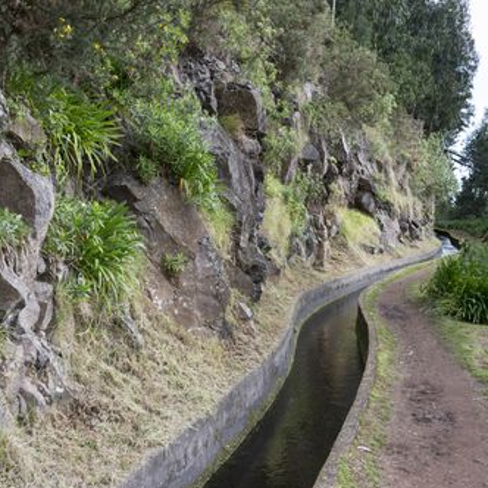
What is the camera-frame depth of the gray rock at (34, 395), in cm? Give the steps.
Opposite edges: (30, 378), (30, 411)
Physical size parallel to the image plane ≈ 27.7 cm
Size in pixels = 411 − 378 = 33 px
Focal length ≈ 620 px
Distance from the camera = focal length × physical size ÷ size in pixels = 620 × 27.7 ÷ 33 = 520.4 cm
